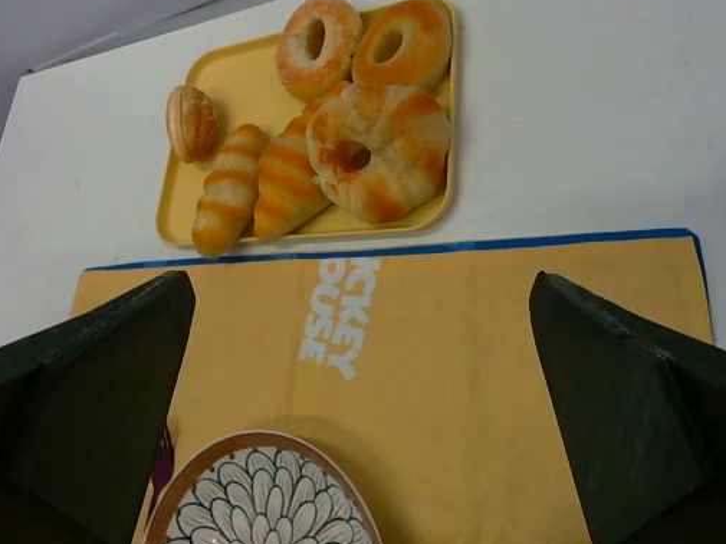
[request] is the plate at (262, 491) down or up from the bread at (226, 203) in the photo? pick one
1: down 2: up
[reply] 1
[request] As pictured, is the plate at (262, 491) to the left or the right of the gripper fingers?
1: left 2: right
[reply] 1
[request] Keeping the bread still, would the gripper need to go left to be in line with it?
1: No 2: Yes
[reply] 2
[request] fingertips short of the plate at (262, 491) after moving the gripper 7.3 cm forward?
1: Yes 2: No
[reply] 2
